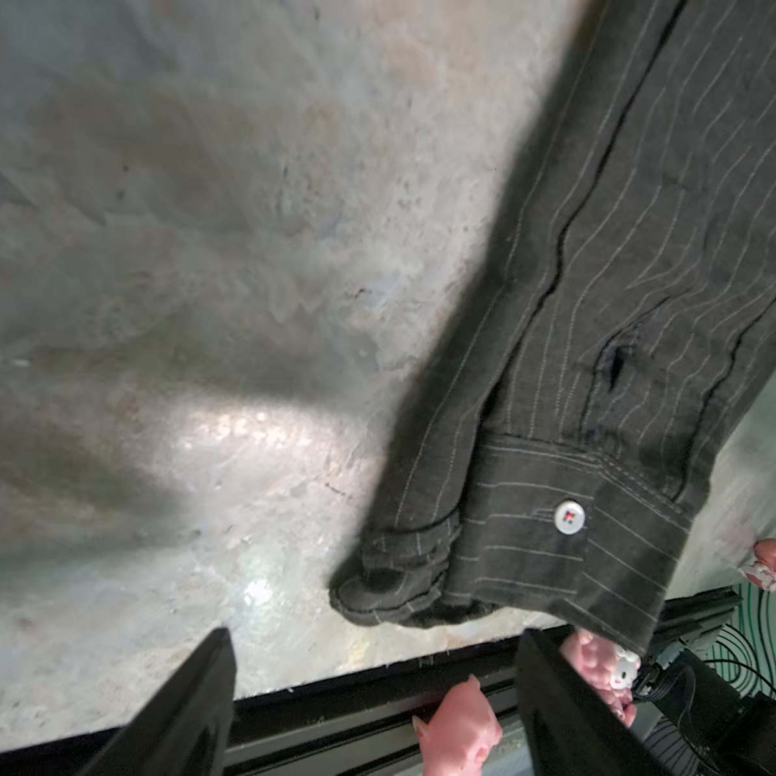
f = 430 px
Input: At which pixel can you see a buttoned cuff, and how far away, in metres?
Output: (x=568, y=518), 0.17m
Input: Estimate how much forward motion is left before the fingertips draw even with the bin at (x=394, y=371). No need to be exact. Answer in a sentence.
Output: This photo doesn't show any bin.
